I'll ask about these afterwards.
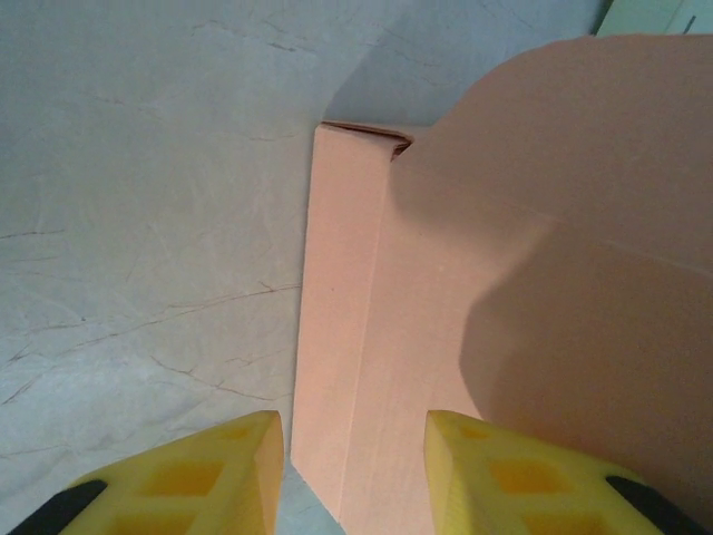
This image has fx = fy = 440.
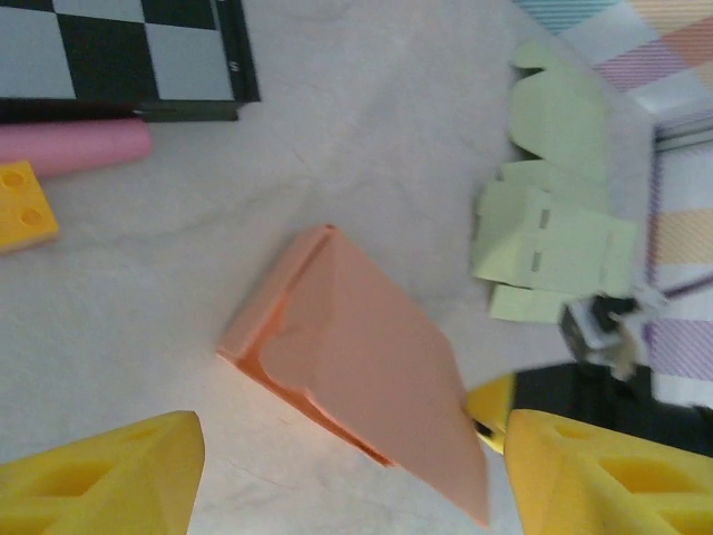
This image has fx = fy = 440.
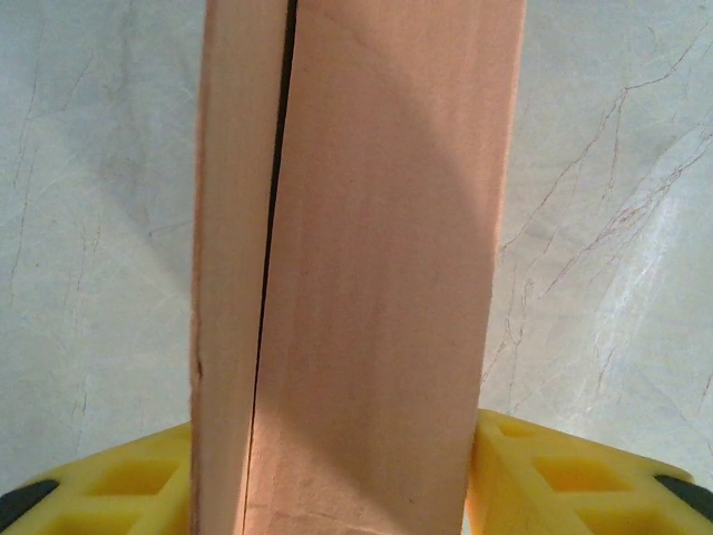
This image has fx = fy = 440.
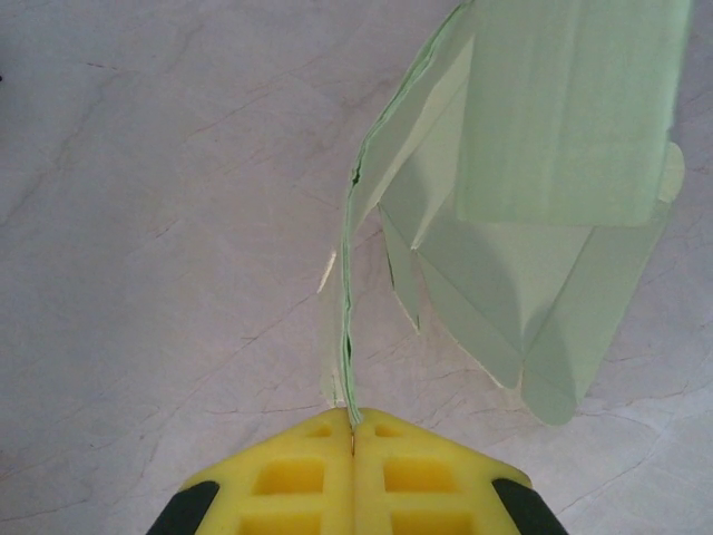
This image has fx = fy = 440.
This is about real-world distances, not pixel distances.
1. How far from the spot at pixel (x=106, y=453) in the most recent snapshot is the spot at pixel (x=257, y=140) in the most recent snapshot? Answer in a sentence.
That's roughly 8 in.
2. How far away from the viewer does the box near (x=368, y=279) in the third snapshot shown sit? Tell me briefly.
Roughly 3 in.
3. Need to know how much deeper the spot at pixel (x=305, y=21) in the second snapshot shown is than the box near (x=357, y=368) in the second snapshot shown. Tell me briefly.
4 in more distance.
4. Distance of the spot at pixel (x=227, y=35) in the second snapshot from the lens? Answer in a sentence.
Its depth is about 10 in.
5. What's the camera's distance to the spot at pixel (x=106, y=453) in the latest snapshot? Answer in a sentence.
I'd estimate 9 in.
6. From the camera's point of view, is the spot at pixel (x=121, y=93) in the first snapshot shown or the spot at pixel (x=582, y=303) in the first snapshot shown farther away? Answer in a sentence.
The spot at pixel (x=121, y=93) in the first snapshot shown is deeper.
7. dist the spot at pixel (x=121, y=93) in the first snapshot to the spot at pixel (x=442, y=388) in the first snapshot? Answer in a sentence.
It comes to 4 in.
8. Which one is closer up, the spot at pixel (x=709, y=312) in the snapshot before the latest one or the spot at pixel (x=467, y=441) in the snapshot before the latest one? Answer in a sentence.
The spot at pixel (x=467, y=441) in the snapshot before the latest one is nearer the lens.
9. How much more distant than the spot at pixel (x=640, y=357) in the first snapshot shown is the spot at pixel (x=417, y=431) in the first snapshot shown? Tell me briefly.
Just about 2 in.
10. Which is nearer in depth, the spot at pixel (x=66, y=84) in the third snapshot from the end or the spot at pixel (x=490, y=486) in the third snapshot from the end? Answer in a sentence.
The spot at pixel (x=66, y=84) in the third snapshot from the end is nearer the lens.
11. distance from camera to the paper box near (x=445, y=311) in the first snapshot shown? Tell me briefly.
4 in, roughly.
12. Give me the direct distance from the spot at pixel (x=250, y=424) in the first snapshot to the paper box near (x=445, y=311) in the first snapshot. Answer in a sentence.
My estimate is 2 in.
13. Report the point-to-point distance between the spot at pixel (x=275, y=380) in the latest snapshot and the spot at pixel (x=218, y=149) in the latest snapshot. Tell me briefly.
About 5 in, straight-line.
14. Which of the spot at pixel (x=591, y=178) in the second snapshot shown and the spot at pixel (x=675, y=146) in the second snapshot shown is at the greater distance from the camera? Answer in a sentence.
The spot at pixel (x=675, y=146) in the second snapshot shown is deeper.
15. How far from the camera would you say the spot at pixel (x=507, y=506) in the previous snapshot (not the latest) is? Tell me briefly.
3 in, roughly.
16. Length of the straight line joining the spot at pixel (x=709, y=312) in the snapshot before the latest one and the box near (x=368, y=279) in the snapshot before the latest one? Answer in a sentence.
My estimate is 6 in.
